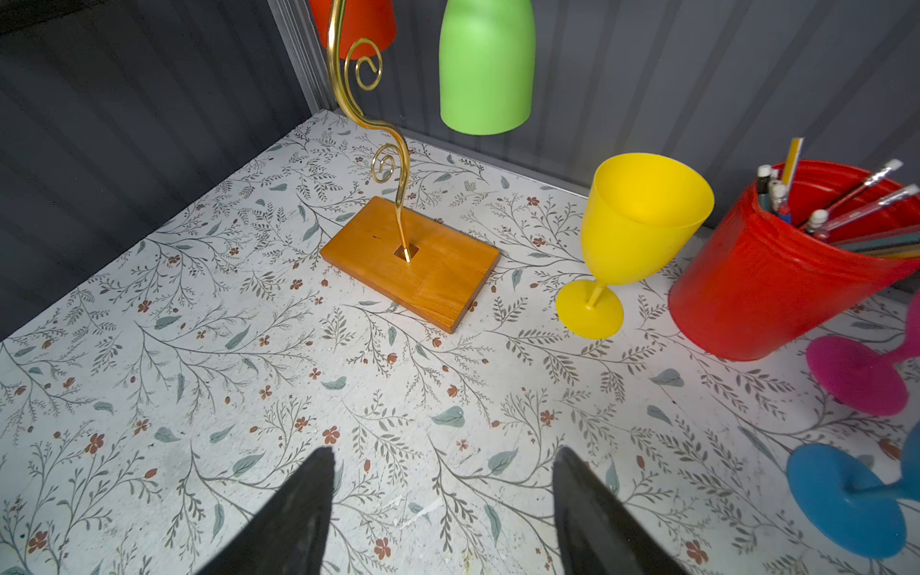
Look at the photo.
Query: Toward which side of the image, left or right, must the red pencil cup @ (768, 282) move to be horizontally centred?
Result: Left.
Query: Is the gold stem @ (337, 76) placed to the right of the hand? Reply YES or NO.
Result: NO.
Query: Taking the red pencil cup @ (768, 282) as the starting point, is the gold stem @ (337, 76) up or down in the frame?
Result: Up.
